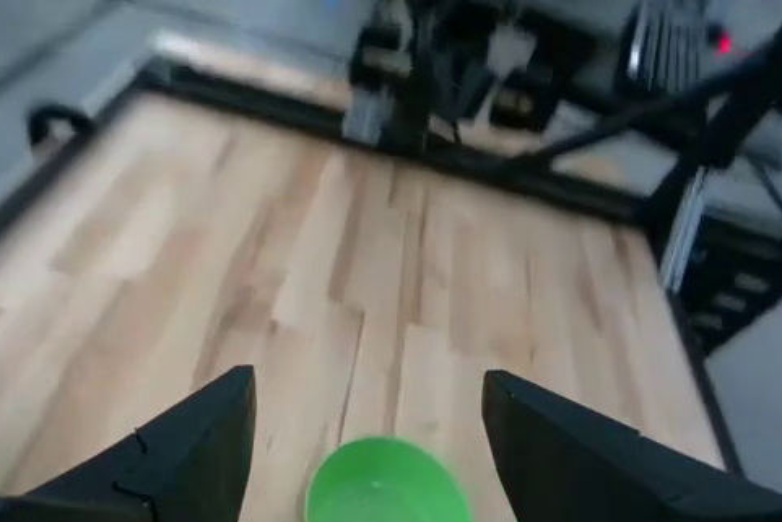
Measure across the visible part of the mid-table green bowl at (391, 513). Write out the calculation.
Real size ≈ 12.5 cm
Opposite edges: (306, 510), (470, 510)
Size in the image = 470 - 306 = 164 px
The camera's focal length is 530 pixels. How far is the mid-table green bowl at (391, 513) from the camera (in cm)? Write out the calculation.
Depth = focal length × real size / size in the image = 530 × 12.5 / 164 = 40.4 cm
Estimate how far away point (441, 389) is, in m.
0.551
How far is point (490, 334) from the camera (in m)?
0.616
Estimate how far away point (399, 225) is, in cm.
70.5
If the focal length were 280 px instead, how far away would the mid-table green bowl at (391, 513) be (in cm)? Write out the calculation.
Depth = focal length × real size / size in the image = 280 × 12.5 / 164 = 21.3 cm
